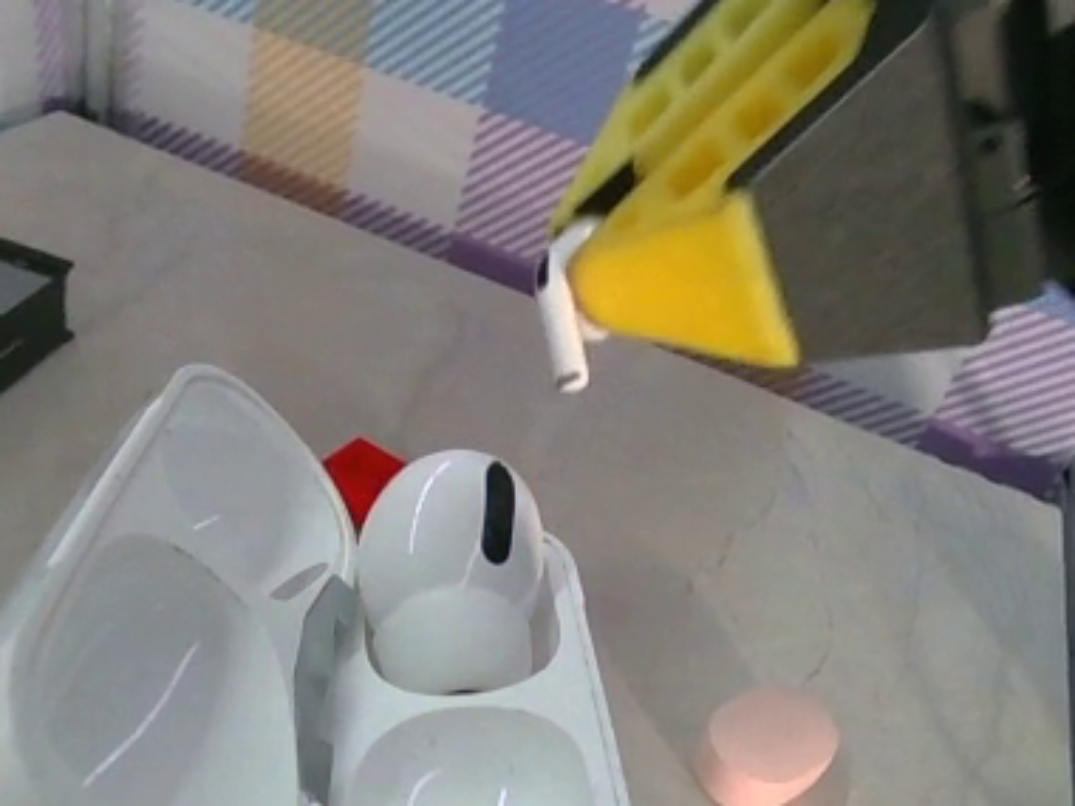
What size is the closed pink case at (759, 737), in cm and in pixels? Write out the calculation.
Physical size: about 4.4 cm
Opposite edges: (738, 694), (791, 801)
Apparent size = sqrt((791 - 738)^2 + (801 - 694)^2) = 119 px
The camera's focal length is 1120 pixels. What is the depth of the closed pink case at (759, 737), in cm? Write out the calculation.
Depth = focal length * physical size / apparent size = 1120 * 4.4 / 119 = 41.4 cm
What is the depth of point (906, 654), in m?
0.515
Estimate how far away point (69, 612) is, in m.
0.058
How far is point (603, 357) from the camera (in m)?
0.671
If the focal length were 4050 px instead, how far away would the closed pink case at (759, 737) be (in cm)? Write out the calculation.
Depth = focal length * physical size / apparent size = 4050 * 4.4 / 119 = 149.7 cm
